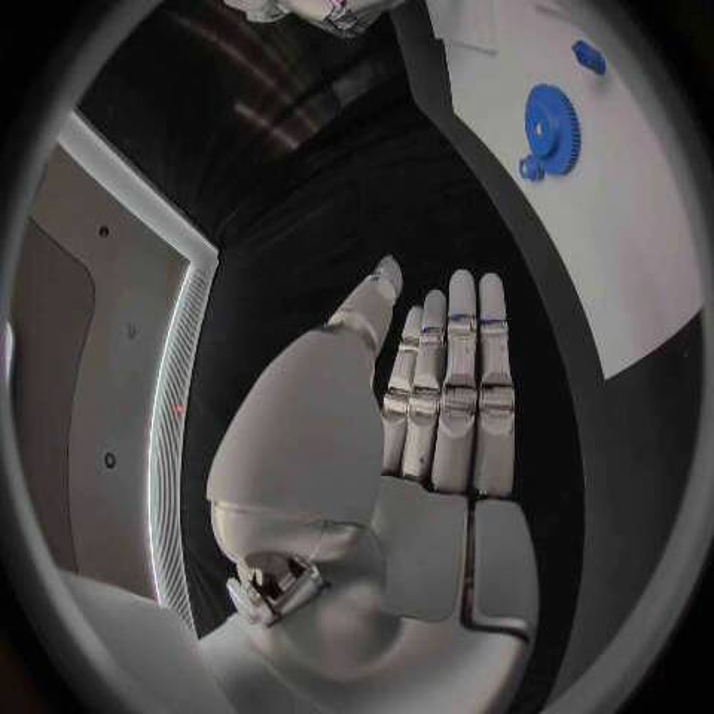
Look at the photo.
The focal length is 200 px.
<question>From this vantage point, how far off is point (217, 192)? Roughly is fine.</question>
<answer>~1189 mm</answer>
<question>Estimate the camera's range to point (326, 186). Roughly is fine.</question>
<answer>~1080 mm</answer>
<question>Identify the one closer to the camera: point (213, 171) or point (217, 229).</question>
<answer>Point (213, 171)</answer>
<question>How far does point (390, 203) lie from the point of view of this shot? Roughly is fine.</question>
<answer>~844 mm</answer>
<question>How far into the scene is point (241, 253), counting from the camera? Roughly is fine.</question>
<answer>~1355 mm</answer>
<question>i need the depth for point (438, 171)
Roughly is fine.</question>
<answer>~774 mm</answer>
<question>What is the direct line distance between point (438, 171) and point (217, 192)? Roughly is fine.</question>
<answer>~1604 mm</answer>
